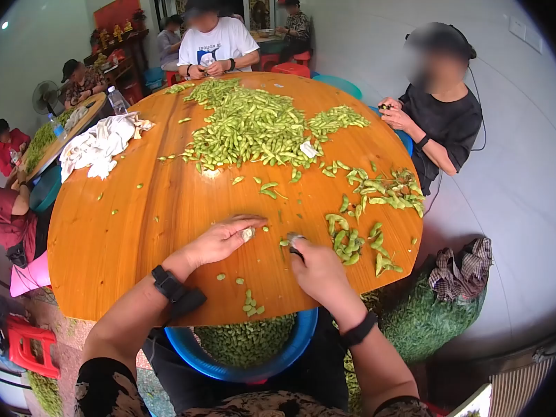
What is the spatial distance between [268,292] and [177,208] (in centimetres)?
27.7

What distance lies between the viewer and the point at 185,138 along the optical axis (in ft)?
1.999

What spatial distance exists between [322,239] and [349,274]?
0.092 meters

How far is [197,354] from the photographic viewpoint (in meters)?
0.445

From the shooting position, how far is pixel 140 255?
1.251 feet

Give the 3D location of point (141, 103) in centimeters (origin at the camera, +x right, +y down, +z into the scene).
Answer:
(-67.8, -53.2, 81.9)

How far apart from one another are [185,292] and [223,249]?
105mm

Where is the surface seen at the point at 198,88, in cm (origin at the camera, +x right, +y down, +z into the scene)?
(-35.1, -54.0, 79.9)

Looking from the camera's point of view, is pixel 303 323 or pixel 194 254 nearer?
pixel 194 254

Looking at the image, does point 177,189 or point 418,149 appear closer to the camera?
point 177,189

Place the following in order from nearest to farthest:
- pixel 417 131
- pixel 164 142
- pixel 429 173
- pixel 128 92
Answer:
1. pixel 164 142
2. pixel 417 131
3. pixel 429 173
4. pixel 128 92

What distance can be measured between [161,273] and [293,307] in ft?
0.749

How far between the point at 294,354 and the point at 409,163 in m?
0.639

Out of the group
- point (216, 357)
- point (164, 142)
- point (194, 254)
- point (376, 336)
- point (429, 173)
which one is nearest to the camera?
point (376, 336)

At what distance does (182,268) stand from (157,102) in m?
0.866

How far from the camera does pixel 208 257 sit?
0.333 m

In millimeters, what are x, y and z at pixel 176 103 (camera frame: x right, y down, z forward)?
(-435, -457, 767)

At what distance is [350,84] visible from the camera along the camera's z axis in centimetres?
154.0

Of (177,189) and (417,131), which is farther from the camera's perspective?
(417,131)

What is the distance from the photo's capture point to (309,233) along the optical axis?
0.431 meters

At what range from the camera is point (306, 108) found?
0.725m

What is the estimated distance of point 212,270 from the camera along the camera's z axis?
37.4 cm

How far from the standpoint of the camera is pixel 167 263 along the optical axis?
0.303 m
